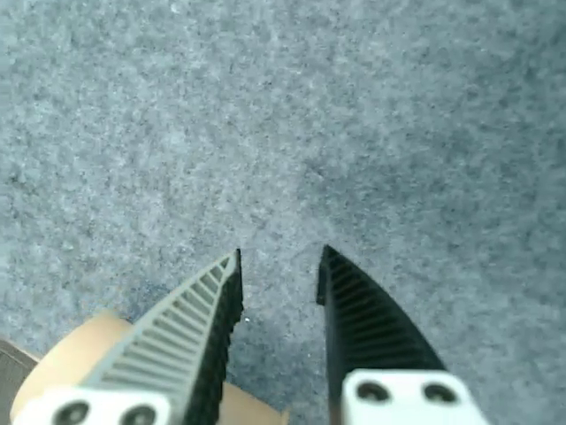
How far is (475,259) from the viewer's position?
5.41 inches

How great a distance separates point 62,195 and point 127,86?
0.054 meters

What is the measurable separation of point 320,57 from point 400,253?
7.2 cm

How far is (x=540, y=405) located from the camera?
14.3 cm

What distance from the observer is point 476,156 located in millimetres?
130

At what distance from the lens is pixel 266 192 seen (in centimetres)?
14.6

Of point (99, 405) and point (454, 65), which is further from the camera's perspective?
point (454, 65)

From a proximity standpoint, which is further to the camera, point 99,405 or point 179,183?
point 179,183

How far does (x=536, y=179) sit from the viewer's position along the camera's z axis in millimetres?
128

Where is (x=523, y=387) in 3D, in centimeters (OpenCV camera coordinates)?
(8.9, 6.3, 14.2)

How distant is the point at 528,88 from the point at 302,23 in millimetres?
72

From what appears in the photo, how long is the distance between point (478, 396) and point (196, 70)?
0.504 feet

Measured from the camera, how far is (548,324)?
0.136 meters

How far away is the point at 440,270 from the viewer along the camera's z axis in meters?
0.140

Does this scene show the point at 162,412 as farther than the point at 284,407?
No

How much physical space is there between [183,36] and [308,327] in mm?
115

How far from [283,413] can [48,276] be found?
4.58 inches

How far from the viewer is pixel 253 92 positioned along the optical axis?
137mm

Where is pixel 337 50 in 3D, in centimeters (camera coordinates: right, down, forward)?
(2.0, -5.0, 12.9)

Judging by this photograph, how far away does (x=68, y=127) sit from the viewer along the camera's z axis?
15.4 centimetres

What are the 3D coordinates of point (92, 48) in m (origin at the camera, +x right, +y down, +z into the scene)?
(-0.065, -0.057, 0.144)
